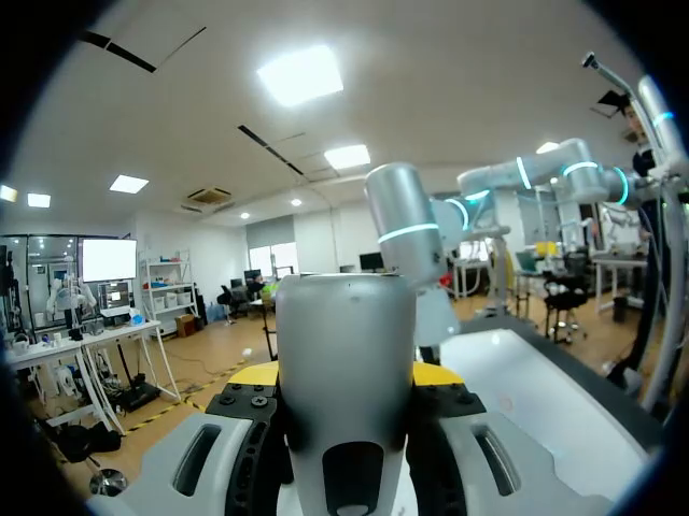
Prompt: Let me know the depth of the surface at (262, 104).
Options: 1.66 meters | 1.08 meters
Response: 1.66 meters

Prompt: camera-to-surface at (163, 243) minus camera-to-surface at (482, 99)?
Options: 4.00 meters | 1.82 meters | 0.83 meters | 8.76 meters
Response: 1.82 meters

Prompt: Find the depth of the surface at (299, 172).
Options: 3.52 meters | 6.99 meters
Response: 3.52 meters

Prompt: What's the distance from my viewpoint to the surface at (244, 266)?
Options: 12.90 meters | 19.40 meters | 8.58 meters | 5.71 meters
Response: 5.71 meters

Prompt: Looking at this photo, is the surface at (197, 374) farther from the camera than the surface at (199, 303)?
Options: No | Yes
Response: No

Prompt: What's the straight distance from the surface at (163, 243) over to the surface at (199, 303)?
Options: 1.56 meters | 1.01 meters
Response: 1.56 meters

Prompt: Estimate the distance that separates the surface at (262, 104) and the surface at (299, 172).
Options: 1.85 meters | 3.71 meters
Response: 1.85 meters

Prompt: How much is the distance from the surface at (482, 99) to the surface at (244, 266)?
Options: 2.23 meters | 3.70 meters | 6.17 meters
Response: 6.17 meters

